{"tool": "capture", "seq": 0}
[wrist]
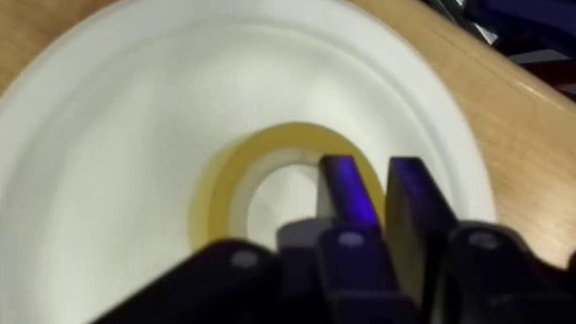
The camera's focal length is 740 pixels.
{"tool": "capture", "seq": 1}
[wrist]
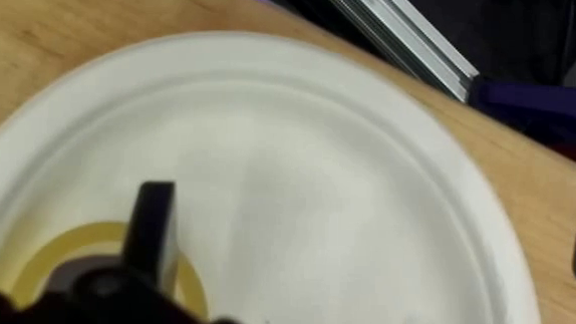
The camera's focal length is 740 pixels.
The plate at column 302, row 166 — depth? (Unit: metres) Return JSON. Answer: {"value_m": 0.197}
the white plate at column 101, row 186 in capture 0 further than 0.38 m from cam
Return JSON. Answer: {"value": false}
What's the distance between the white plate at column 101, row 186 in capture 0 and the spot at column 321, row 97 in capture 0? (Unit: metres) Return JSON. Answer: {"value_m": 0.067}
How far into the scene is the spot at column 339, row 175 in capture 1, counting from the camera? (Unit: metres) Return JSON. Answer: {"value_m": 0.198}
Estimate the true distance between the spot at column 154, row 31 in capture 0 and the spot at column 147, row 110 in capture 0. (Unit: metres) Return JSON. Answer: {"value_m": 0.022}
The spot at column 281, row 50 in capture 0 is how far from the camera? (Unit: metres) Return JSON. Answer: {"value_m": 0.202}
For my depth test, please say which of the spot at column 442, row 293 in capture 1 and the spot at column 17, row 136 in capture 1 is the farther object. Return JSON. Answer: {"value": "spot at column 442, row 293 in capture 1"}
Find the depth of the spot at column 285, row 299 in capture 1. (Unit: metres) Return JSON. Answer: {"value_m": 0.194}
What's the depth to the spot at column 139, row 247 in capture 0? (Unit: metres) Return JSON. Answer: {"value_m": 0.197}
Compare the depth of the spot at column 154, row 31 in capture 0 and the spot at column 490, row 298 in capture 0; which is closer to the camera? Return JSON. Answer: {"value": "spot at column 490, row 298 in capture 0"}
